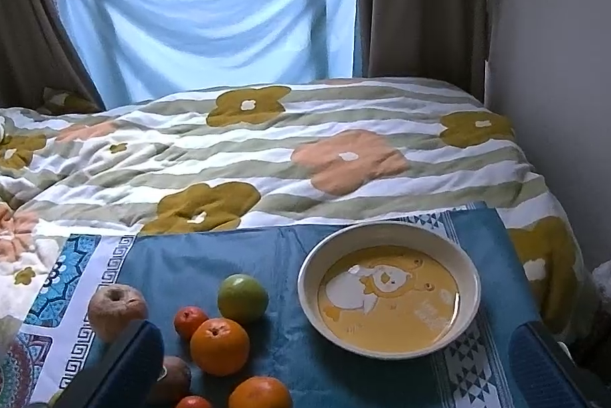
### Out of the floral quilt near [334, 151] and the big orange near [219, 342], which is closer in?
That would be the big orange.

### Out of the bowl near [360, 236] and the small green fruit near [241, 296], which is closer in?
That would be the small green fruit.

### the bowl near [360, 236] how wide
Probably around 19.9 centimeters.

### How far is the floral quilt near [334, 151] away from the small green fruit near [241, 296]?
Straight line: 69.6 centimeters.

